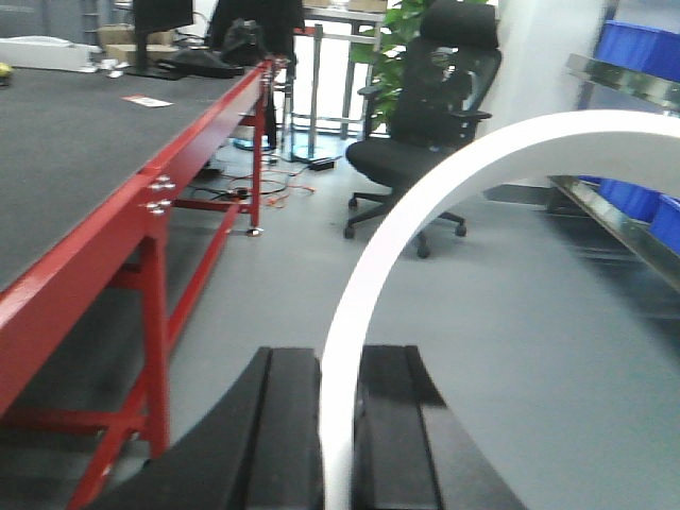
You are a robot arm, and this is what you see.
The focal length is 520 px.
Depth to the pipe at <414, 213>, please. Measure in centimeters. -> It's roughly 11 cm from the lens.
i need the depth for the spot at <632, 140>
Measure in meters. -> 0.12 m, roughly.
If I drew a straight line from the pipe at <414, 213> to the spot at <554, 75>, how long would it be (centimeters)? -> They're about 366 cm apart.
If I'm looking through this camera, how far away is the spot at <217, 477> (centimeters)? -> It's roughly 7 cm from the lens.
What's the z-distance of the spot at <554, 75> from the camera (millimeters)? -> It's 3340 mm away.
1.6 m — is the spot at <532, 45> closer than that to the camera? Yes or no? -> No.
